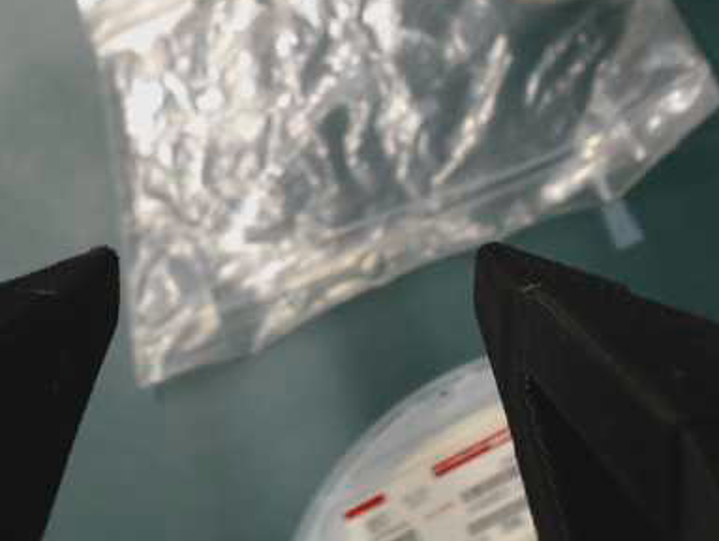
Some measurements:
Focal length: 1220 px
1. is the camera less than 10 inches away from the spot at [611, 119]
no
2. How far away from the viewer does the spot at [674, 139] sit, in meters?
0.403 meters
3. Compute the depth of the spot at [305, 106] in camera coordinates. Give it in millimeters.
462 millimeters
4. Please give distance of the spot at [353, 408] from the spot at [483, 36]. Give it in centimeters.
14.4 centimeters
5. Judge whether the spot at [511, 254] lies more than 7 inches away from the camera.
no
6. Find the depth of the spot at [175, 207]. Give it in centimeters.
46.5 centimeters
